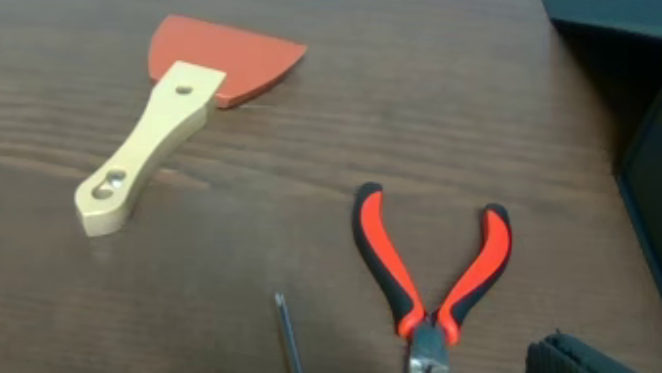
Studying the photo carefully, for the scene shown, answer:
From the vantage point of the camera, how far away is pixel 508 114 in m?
0.396

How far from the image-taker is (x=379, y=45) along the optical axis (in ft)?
1.427

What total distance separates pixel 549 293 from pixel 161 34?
26.1cm

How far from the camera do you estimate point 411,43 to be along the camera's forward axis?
441 millimetres

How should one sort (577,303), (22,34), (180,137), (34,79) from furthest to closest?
(22,34), (34,79), (180,137), (577,303)

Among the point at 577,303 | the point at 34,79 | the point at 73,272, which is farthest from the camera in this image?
the point at 34,79

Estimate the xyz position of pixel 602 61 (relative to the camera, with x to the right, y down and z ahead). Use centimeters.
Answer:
(17.6, -8.4, 45.0)

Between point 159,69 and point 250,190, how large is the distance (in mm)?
102

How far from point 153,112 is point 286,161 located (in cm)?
7.8

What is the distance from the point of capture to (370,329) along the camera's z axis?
10.94 inches

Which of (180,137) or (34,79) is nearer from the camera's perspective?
(180,137)

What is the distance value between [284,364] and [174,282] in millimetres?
61

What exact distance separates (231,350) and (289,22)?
0.853 ft

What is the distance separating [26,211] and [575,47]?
369 millimetres

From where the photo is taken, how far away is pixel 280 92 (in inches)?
15.18

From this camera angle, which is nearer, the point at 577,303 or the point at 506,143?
the point at 577,303

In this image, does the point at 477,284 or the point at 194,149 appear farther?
the point at 194,149

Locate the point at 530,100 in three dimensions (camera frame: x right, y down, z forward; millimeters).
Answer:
(118, -53, 408)

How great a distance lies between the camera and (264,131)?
0.359 metres

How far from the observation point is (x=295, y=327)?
0.273 meters

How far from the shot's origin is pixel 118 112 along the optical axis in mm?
358

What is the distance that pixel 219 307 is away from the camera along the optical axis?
0.275 meters

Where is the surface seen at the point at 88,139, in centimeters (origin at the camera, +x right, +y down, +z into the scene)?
(-13.6, -2.6, 33.8)
